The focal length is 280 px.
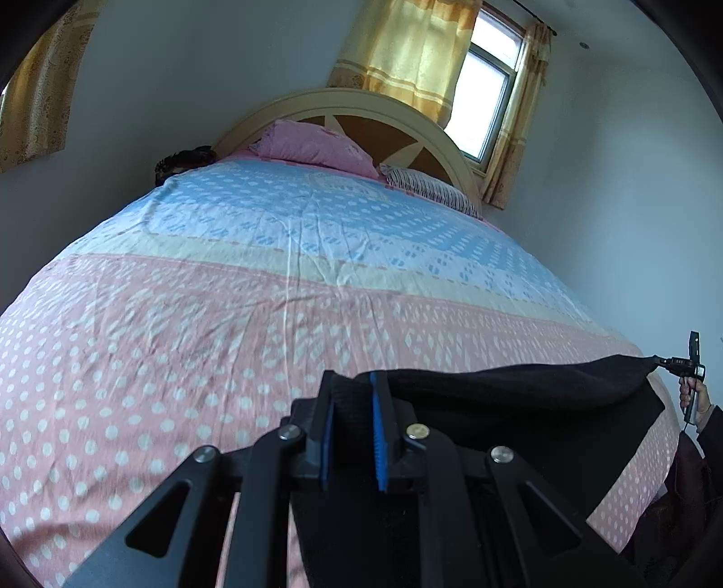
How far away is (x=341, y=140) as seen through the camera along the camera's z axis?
1.21m

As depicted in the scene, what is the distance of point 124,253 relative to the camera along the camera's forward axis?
0.834 ft

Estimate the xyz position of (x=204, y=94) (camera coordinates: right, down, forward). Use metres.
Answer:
(-0.940, -1.356, 1.156)

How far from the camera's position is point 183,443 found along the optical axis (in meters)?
0.13

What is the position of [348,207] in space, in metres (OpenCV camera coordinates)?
(-0.013, -0.268, 0.695)

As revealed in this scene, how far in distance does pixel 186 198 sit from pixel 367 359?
0.49m

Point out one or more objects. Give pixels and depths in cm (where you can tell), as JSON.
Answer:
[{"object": "curved headboard", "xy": [362, 104], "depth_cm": 137.7}, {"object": "curtained window", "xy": [484, 91]}, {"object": "pink pillow", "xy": [316, 145], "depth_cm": 114.1}, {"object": "bed", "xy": [226, 317], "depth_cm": 23.3}, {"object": "striped pillow", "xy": [429, 186], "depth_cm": 146.9}]

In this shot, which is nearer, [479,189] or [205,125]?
[205,125]

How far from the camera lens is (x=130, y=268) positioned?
0.24 m

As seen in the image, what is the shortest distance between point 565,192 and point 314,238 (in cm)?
238.7

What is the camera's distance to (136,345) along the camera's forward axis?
168 mm

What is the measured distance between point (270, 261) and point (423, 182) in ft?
4.62

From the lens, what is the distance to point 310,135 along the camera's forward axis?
1135 mm

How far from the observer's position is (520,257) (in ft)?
3.25

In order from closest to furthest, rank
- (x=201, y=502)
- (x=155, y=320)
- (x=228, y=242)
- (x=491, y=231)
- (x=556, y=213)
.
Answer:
(x=201, y=502) < (x=155, y=320) < (x=228, y=242) < (x=491, y=231) < (x=556, y=213)

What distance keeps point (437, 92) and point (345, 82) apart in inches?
25.13

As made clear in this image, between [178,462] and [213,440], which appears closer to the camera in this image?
[178,462]

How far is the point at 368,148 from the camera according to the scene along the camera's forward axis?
1559mm
